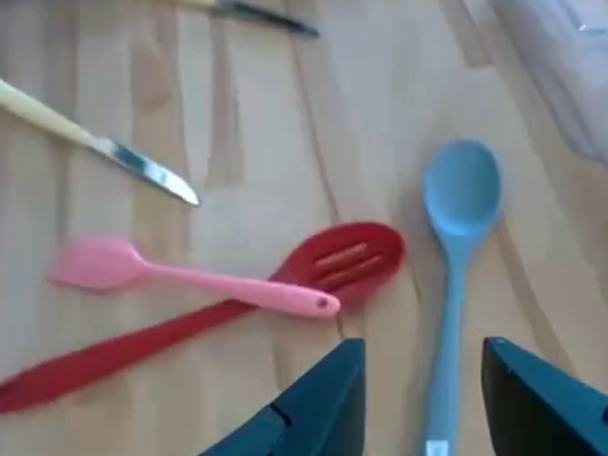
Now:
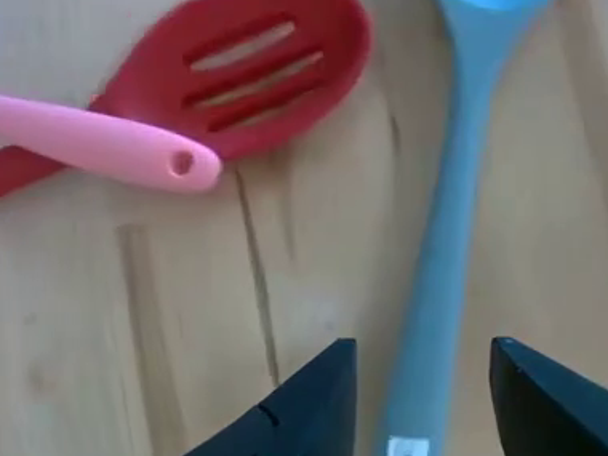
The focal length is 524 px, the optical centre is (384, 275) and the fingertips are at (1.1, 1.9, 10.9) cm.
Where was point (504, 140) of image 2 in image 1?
[475, 296]
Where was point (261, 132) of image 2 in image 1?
[351, 292]
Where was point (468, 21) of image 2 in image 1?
[451, 240]
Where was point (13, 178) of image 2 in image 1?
[225, 315]
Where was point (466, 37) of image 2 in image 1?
[451, 248]
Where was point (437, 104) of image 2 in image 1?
[439, 280]
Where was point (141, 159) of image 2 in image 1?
[300, 301]
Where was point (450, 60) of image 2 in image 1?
[444, 258]
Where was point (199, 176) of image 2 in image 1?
[329, 310]
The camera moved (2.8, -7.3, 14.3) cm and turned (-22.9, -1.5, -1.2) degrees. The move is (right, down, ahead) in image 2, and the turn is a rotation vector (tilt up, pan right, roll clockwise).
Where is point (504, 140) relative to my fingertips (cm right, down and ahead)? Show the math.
In image 1: (475, 296)
Lens distortion: small
With the camera's turn undone = (475, 296) rotated by (22.9, 1.5, 1.2) degrees = (498, 80)
Disparity in y = 80 - 140 = -60 px
Pixels from centre = 80 - 275 = -195 px
Depth = (focal length * move down - pixels from centre * move ahead) / disparity = (524 * (-7.3) - (-195) * 14.3) / (-60) = (-3825.2 - (-2788.5)) / (-60) = -1036.7 / (-60) = 17.3 cm
Right of the camera = (x - centre x) * depth / focal length = (504 - 384) * 17.3 / 524 = 4.0 cm
Down from the camera = (y - centre y) * depth / focal length = (140 - 275) * 17.3 / 524 = -4.5 cm
Offset = (right, down, depth) - fingertips = (4.0, -4.5, 17.3) - (1.1, 1.9, 10.9) = (2.9, -6.4, 6.4) cm
Would the fingertips close on that exact spot? no
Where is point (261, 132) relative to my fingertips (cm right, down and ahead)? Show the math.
In image 1: (351, 292)
Lens distortion: small
With the camera's turn undone = (351, 292) rotated by (22.9, 1.5, 1.2) degrees = (365, 73)
Disparity in x = 365 - 261 = 104 px
Pixels from centre = 365 - 384 = -19 px
Depth = (focal length * move right - pixels from centre * move ahead) / disparity = (524 * 2.8 - (-19) * 14.3) / 104 = (1467.2 - (-271.7)) / 104 = 1738.9 / 104 = 16.7 cm
Right of the camera = (x - centre x) * depth / focal length = (261 - 384) * 16.7 / 524 = -3.9 cm
Down from the camera = (y - centre y) * depth / focal length = (132 - 275) * 16.7 / 524 = -4.6 cm
Offset = (right, down, depth) - fingertips = (-3.9, -4.6, 16.7) - (1.1, 1.9, 10.9) = (-5.0, -6.5, 5.8) cm
Would the fingertips close on that exact spot? no
